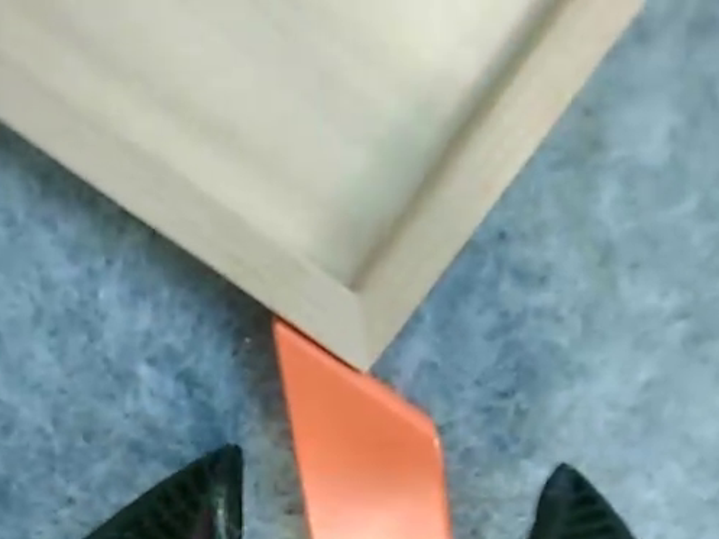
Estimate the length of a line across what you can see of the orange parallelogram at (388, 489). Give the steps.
Physical span ≈ 2.4 cm
Opposite edges: (306, 504), (444, 479)
Span in pixels = sqrt((444 - 306)^2 + (504 - 479)^2) = 140 px
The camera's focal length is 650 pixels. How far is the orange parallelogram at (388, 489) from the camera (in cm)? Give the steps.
Distance from the camera = focal length * physical span / span in pixels = 650 * 2.4 / 140 = 11.1 cm
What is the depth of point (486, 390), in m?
0.119
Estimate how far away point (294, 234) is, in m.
0.108
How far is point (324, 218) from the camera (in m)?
0.108
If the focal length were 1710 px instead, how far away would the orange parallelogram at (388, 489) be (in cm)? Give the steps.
Distance from the camera = focal length * physical span / span in pixels = 1710 * 2.4 / 140 = 29.3 cm
